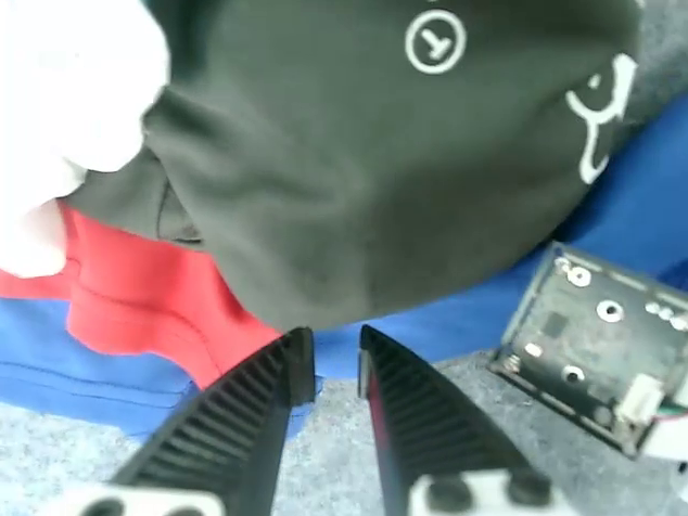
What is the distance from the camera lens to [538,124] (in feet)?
0.42

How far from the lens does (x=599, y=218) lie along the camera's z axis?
0.558ft

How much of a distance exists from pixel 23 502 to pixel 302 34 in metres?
0.25

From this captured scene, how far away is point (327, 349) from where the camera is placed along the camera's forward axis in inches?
7.84

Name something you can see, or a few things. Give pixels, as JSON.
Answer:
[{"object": "white shirt", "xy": [56, 97]}]

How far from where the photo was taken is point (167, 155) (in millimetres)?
133

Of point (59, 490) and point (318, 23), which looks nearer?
point (318, 23)

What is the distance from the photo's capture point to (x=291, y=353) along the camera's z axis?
0.387ft

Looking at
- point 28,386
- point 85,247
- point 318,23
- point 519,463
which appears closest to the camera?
point 519,463

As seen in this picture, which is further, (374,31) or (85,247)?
(85,247)

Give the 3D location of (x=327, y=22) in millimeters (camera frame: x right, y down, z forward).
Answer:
(-4, -54, 112)

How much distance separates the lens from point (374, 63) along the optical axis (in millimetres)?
116

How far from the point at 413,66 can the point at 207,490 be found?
0.324 feet

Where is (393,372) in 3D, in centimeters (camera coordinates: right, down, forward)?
(1.1, 2.6, 11.0)

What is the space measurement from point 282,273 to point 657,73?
147 mm

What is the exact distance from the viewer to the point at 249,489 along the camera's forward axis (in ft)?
0.27

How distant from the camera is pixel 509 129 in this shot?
12.5 centimetres

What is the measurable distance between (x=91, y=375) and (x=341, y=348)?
0.11 m
